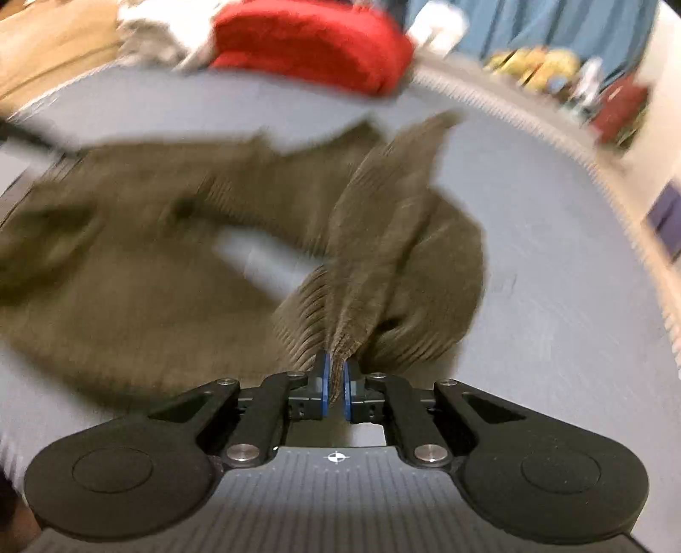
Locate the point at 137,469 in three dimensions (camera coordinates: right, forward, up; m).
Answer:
(-0.040, 0.046, -0.036)

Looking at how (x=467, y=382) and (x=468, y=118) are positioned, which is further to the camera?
(x=468, y=118)

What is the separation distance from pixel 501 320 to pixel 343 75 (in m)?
0.783

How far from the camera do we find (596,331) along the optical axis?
364 mm

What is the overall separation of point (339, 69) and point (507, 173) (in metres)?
0.533

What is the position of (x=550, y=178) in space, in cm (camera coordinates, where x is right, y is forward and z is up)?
(59.3, 72.4, 30.8)

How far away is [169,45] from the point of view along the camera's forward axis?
31.21 inches

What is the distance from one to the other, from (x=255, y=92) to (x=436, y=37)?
930 millimetres

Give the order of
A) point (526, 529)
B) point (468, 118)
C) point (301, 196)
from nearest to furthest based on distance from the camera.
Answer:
1. point (526, 529)
2. point (301, 196)
3. point (468, 118)

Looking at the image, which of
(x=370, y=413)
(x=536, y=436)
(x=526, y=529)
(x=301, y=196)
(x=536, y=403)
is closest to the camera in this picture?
(x=526, y=529)

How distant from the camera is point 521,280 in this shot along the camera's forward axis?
1.301 feet

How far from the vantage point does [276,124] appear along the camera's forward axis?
1.864ft

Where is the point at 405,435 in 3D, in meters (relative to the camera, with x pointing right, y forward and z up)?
(0.014, 0.064, -0.032)

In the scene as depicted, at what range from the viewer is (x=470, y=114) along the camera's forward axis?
3.059ft

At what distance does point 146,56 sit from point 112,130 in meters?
0.770

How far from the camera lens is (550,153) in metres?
0.909

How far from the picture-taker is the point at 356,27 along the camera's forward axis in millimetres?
649

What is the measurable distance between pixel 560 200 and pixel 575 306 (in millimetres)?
394

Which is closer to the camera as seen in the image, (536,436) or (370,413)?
(536,436)

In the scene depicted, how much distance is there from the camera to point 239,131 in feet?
1.737

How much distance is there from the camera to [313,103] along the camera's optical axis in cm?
68.4

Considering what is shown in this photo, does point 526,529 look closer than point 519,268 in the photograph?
Yes

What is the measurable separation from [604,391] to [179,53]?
1424 millimetres
